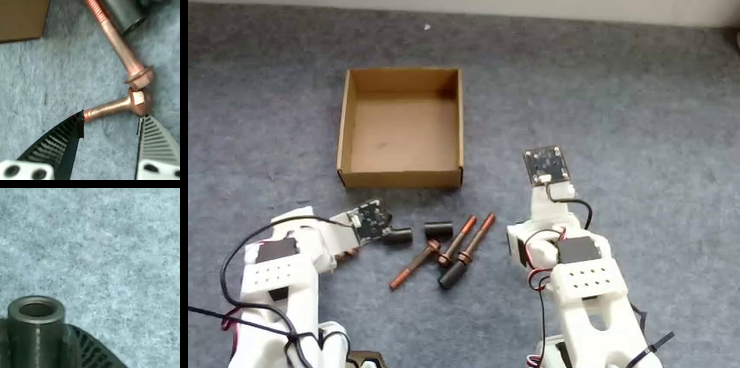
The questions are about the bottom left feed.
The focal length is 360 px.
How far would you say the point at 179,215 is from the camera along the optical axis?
0.527ft

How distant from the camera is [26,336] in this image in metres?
0.112

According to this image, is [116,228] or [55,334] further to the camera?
[116,228]

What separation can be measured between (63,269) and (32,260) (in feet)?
0.046

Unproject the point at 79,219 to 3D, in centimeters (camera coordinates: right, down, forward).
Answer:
(-0.5, -2.6, 15.6)

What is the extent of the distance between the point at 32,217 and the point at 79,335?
6.1 centimetres

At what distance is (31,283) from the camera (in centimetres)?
15.4

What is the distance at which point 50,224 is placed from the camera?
0.155 meters

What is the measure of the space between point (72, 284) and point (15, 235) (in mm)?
33

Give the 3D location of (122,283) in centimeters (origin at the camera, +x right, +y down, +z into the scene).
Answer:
(1.4, 0.2, 15.8)

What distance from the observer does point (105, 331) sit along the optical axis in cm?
15.8

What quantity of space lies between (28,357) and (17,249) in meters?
0.056

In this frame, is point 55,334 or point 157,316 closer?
point 55,334

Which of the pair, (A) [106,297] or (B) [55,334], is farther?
(A) [106,297]

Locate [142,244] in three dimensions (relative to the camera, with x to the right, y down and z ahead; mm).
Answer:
(23, -14, 159)

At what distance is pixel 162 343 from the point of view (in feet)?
0.526

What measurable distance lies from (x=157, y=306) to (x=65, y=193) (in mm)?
63

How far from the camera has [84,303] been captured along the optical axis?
0.514 feet

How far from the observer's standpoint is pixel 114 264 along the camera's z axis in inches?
6.22

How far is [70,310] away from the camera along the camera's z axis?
0.156 metres

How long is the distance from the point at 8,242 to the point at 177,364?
0.296ft
